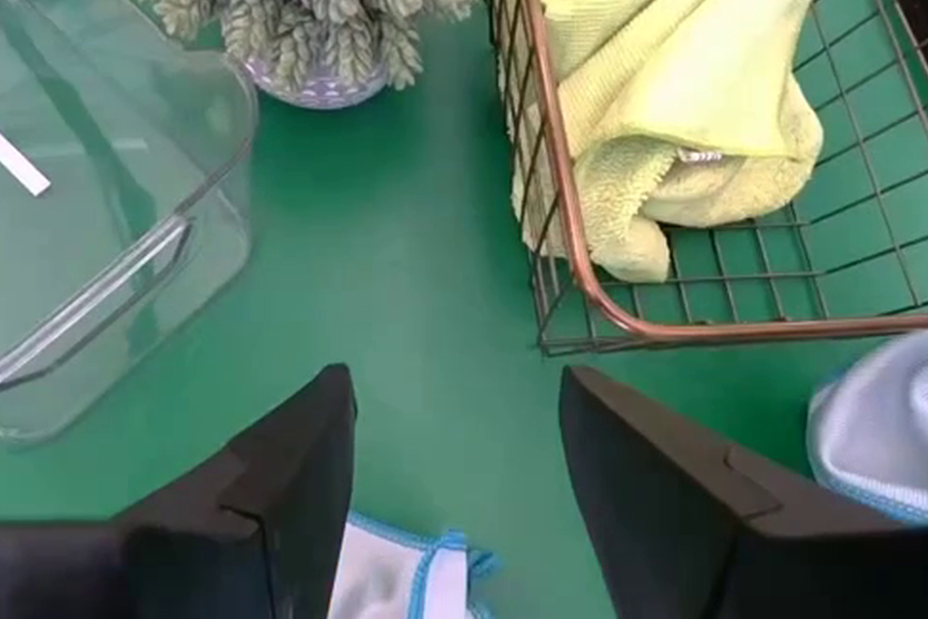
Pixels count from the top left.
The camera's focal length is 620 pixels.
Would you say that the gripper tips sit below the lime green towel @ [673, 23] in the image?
Yes.
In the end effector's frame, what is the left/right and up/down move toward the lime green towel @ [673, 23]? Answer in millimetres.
Move 95mm right and 72mm up.
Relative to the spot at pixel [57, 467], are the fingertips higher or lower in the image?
In the image, the fingertips appear higher than the spot at pixel [57, 467].
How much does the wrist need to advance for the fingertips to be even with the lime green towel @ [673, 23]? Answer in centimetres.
About 16.8cm along the axis.
